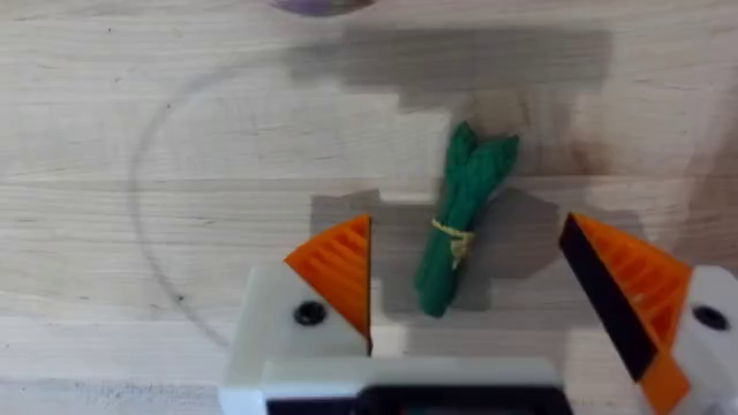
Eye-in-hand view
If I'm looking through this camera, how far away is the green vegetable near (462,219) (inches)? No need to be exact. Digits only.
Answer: 8
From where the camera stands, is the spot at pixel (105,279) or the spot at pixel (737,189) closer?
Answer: spot at pixel (737,189)
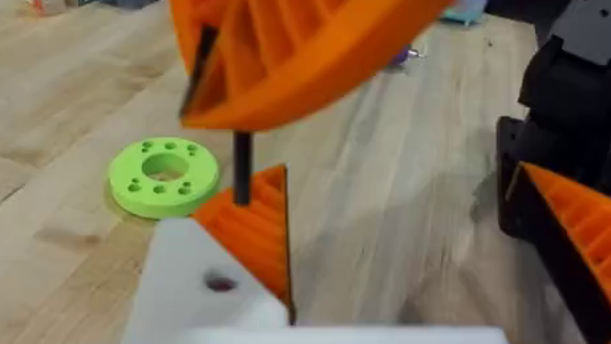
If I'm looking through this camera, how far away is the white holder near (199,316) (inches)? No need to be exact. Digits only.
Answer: 5
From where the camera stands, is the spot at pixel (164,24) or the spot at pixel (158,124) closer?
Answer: spot at pixel (158,124)
